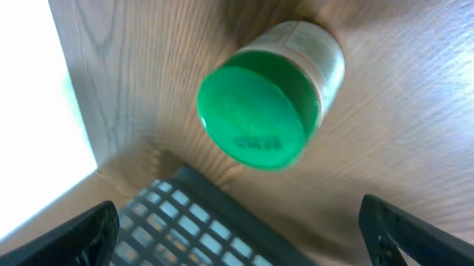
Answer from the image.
end effector tip to the jar @ 267,93 distance (inches) ... 2.3
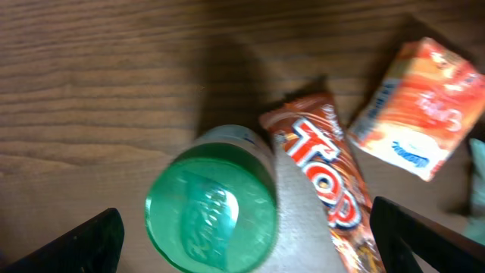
end effector tip to the packet @ 411,126 distance (inches) ... 4.8
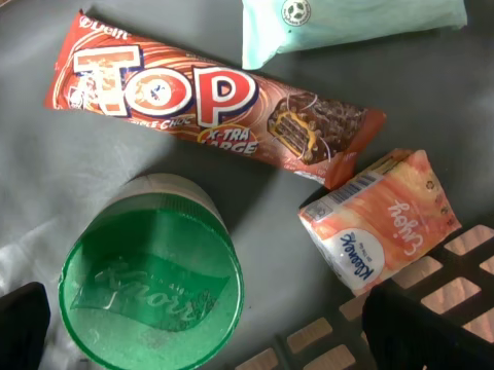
end effector tip to the teal packet @ 289,26 distance (inches) ... 5.6
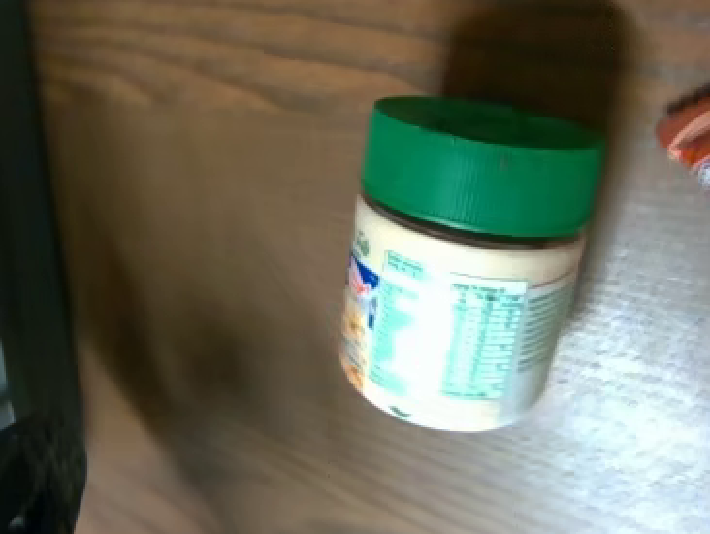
end effector tip to the jar @ 480,169 distance (inches) ... 2.9
